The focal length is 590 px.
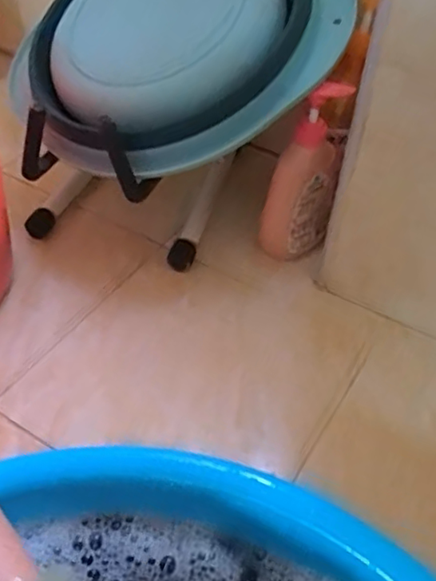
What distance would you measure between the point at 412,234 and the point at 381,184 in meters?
0.064

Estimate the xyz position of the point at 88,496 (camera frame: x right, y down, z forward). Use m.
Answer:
(-0.083, 0.132, 0.377)

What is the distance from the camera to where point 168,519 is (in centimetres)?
38.1

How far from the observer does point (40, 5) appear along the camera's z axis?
3.279ft

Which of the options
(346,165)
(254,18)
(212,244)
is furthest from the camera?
(212,244)

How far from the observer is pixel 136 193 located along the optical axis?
0.642 meters

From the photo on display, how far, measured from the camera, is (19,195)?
0.860 m

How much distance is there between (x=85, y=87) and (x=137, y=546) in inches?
19.49

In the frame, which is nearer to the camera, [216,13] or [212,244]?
[216,13]

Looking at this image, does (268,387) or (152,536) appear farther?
(268,387)

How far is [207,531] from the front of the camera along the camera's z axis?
377 millimetres

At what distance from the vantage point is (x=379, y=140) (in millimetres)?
544

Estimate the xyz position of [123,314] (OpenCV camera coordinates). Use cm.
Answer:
(-11.3, 2.8, 70.6)

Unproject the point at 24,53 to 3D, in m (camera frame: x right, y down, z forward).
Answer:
(-0.243, -0.297, 0.748)

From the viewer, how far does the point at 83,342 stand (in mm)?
668

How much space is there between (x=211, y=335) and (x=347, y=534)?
0.353 metres

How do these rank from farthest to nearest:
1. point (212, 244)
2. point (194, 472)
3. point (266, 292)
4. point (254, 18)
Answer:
point (212, 244) > point (266, 292) > point (254, 18) > point (194, 472)

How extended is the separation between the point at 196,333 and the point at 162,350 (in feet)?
0.150

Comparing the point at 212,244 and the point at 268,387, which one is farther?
the point at 212,244

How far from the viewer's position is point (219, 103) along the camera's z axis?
65.0cm

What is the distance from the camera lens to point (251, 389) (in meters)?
0.628

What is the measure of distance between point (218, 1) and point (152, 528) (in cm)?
57.9

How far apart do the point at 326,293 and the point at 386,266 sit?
92mm
